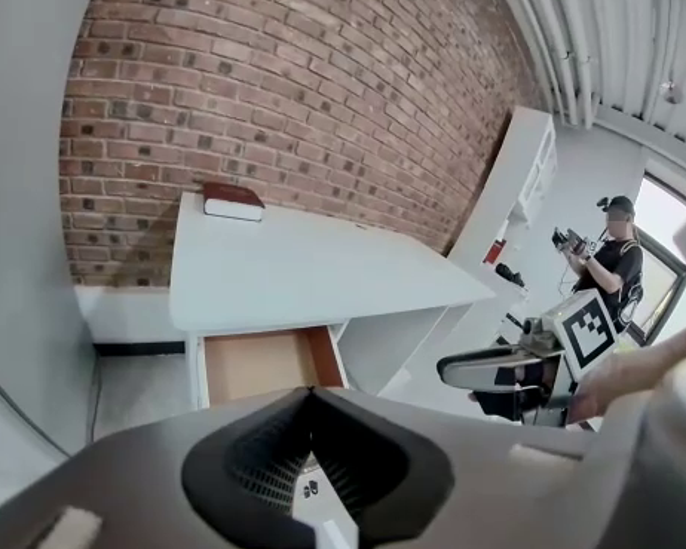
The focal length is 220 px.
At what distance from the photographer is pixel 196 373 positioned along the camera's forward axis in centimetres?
31.8

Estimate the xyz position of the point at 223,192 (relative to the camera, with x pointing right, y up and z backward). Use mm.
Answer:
(-333, 239, -560)

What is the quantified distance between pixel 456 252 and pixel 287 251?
151.3 cm

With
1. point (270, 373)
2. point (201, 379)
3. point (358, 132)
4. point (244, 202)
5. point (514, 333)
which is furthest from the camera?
point (514, 333)

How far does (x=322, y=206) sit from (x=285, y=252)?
20.30 inches

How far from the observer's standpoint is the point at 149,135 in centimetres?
43.9

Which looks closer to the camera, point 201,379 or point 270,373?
point 201,379

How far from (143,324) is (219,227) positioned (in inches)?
25.78

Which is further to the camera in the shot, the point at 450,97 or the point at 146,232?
the point at 450,97

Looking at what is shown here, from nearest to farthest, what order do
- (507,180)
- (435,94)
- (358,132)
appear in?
(358,132) < (435,94) < (507,180)

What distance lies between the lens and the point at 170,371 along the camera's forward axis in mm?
761

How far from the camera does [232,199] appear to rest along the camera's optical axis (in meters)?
0.524

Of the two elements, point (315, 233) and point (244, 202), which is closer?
point (244, 202)

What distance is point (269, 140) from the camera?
0.659 metres

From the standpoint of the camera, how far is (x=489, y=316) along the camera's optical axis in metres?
1.422

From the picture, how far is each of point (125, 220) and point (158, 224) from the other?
11.1 centimetres

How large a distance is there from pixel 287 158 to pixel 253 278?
1.886ft

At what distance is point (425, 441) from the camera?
0.182 ft

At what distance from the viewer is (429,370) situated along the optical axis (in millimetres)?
1466

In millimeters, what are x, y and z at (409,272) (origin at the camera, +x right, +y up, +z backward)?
(209, 7, -707)

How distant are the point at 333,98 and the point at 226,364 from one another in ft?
2.949

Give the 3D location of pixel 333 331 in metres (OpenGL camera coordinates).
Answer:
(-0.021, -0.133, -0.510)

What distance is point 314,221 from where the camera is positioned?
797 mm
